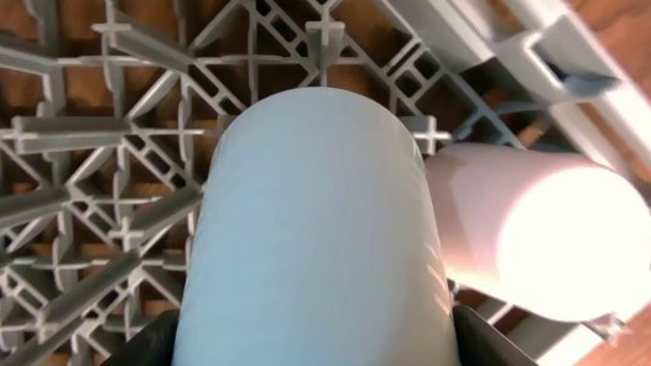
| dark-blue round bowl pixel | no dark-blue round bowl in view |
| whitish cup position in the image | (545,247) |
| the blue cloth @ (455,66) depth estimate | not visible |
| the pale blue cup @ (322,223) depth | 0.080 metres |
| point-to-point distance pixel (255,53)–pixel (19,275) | 0.187 metres |
